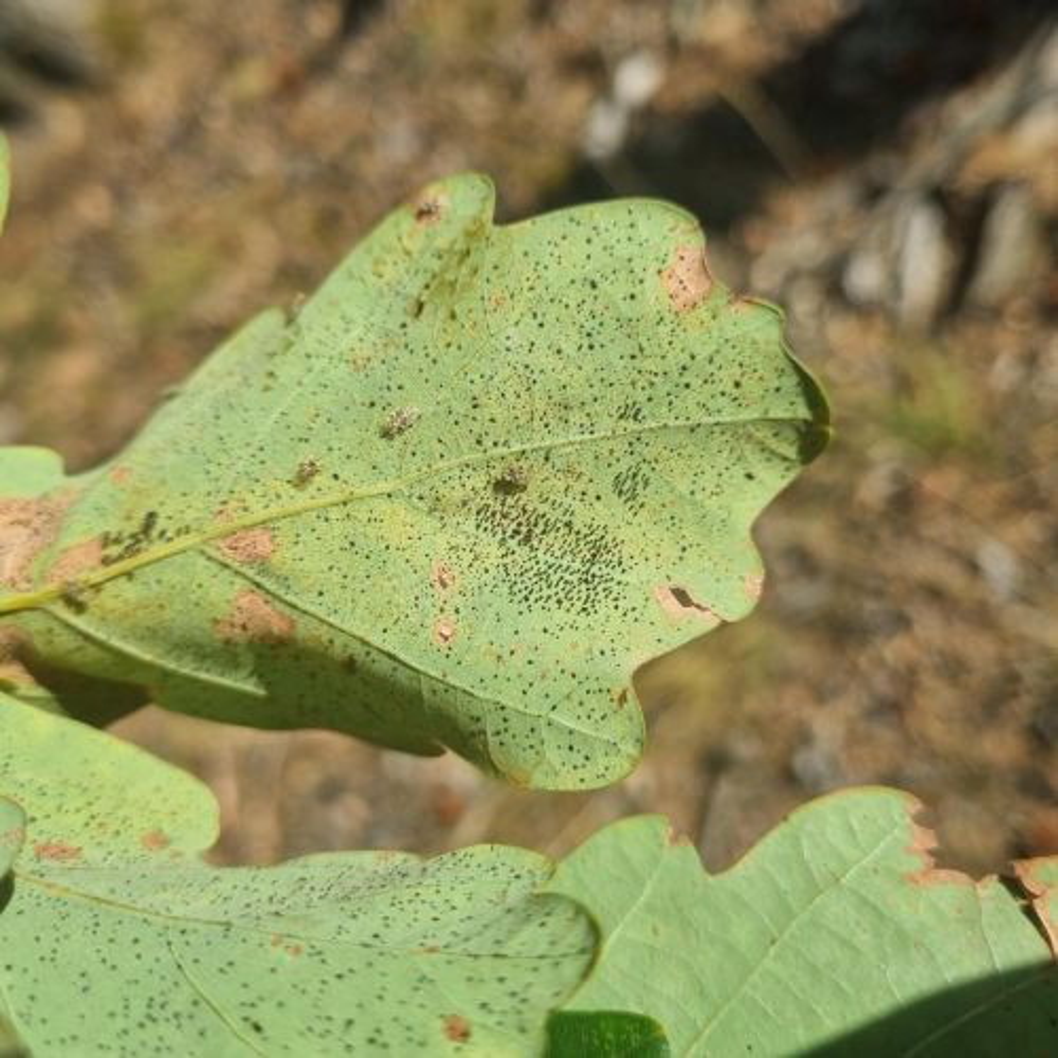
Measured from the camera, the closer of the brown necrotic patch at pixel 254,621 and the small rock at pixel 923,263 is the brown necrotic patch.
